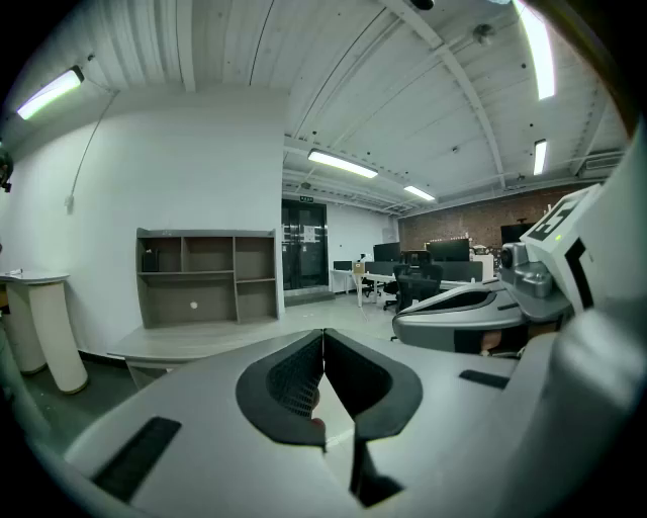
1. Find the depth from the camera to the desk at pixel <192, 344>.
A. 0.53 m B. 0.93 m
A
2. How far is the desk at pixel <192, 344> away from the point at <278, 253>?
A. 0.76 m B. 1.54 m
A
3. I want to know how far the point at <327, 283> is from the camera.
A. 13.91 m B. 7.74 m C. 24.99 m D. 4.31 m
D
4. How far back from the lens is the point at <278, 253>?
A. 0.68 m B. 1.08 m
B
